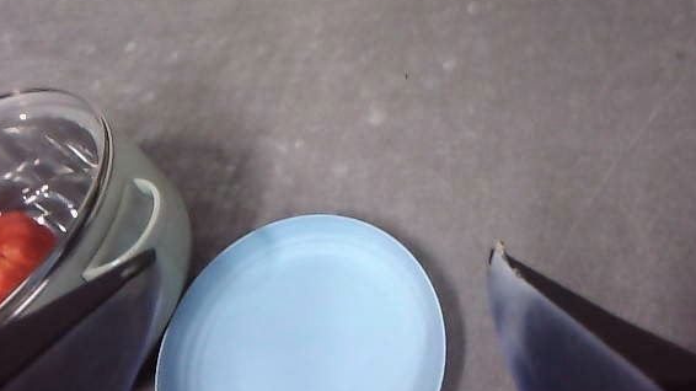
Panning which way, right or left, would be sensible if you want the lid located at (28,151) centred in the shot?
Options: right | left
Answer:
left
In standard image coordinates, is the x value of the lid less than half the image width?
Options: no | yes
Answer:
yes
